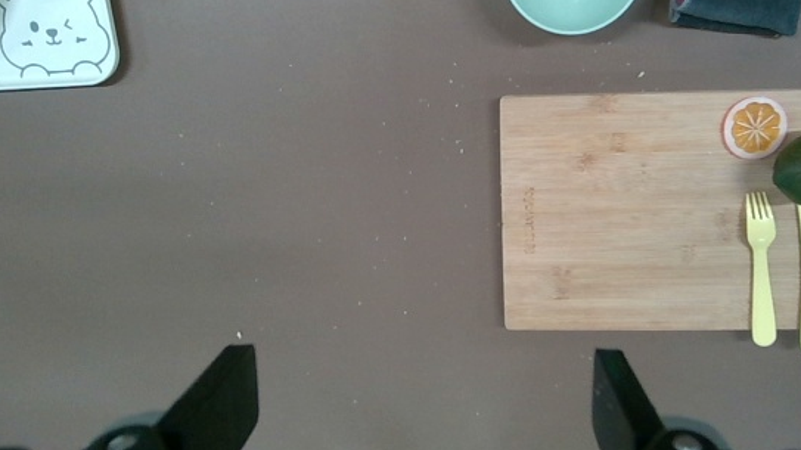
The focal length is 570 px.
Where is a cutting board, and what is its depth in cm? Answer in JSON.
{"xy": [623, 188], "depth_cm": 54.3}
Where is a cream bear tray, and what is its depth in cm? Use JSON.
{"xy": [53, 22], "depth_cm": 56.3}
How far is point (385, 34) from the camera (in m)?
0.547
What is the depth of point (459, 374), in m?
0.615
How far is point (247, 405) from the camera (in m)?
0.144
